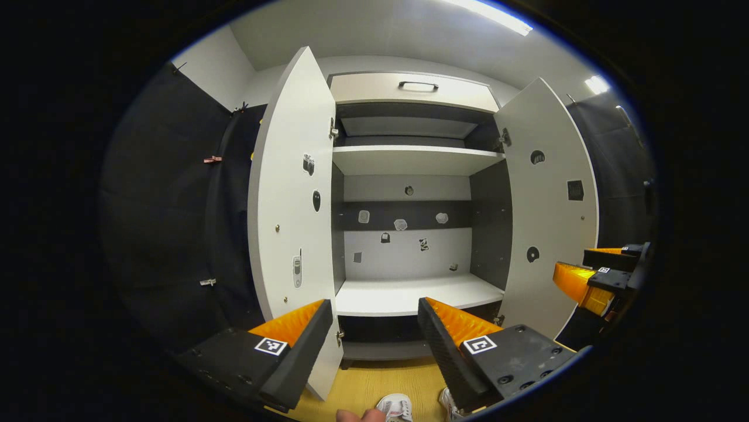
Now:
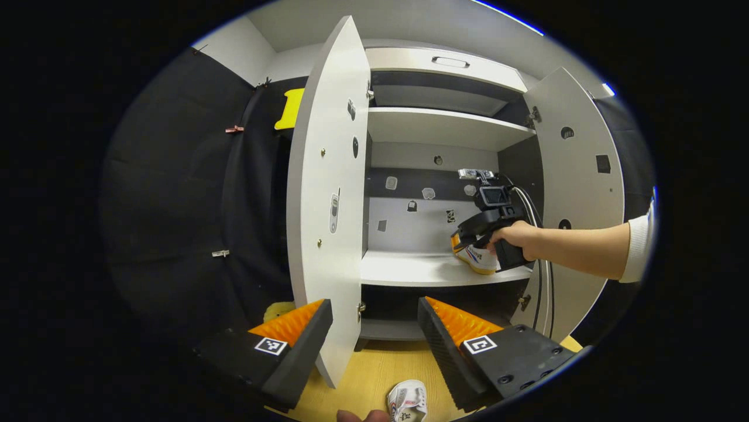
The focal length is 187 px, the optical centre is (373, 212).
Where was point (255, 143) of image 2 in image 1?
[233, 173]
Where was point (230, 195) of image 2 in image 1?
[213, 226]
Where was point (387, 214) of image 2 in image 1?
[362, 246]
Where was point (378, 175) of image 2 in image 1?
[350, 210]
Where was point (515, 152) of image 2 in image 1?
[486, 176]
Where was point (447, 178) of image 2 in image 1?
[418, 208]
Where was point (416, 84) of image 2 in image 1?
[384, 114]
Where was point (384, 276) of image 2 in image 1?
[359, 308]
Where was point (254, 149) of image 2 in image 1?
[232, 179]
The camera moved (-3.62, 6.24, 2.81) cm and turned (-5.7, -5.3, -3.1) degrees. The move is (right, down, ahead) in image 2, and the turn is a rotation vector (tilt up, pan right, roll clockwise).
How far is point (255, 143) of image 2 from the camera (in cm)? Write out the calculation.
Match in image 1: (233, 173)
Lens distortion: too large to triangulate
Depth by eye ≈ 79.9 cm
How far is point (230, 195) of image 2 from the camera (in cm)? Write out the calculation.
Match in image 1: (213, 226)
Lens distortion: too large to triangulate
Depth by eye ≈ 75.2 cm
